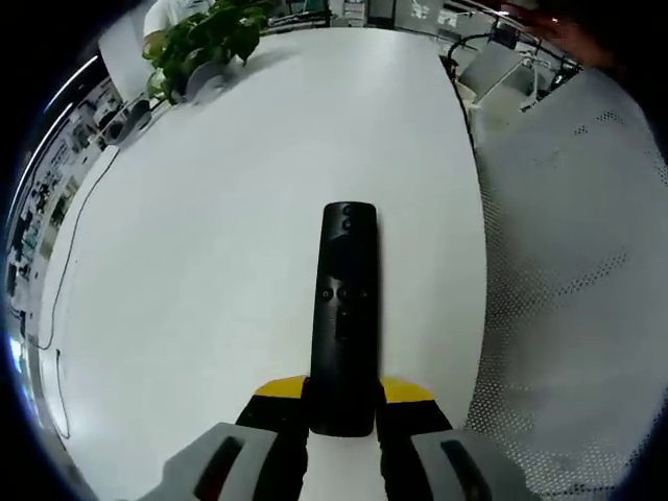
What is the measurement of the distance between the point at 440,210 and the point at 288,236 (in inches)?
4.83

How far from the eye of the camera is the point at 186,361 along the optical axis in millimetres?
125

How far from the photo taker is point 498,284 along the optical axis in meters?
0.14

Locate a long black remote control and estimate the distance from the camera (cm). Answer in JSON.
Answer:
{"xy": [346, 313], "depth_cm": 11.6}

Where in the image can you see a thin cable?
[70, 258]

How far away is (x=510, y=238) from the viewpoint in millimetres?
140

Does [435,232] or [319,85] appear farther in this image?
[319,85]

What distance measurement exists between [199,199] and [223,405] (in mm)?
185

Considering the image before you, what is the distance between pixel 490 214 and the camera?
0.16 metres

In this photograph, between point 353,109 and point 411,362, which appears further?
point 353,109

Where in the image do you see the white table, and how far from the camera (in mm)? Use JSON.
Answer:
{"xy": [209, 261], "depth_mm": 153}

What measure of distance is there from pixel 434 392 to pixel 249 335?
0.13 metres

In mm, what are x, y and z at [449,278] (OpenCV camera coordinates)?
(74, 7, 144)

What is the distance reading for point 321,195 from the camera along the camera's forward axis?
17.0 cm

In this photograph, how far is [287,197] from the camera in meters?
0.17

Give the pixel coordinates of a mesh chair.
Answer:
[585,271]

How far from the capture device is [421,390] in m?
0.09

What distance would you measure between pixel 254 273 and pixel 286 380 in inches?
3.21

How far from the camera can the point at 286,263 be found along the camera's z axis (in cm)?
15.1

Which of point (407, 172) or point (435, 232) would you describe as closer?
point (435, 232)

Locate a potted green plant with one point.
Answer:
(204, 42)

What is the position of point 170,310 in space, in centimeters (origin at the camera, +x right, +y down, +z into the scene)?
(-14.5, 3.5, 13.8)
